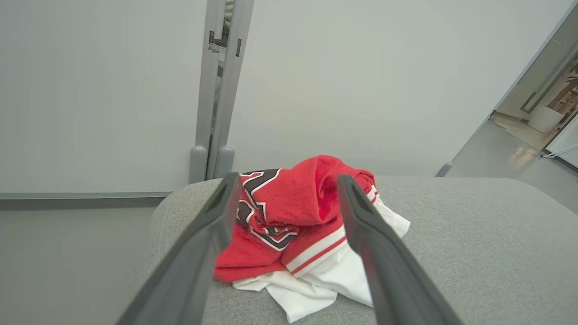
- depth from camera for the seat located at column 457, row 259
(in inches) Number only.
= 13.8
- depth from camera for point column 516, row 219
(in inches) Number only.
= 20.3
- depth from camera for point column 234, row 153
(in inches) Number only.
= 26.2
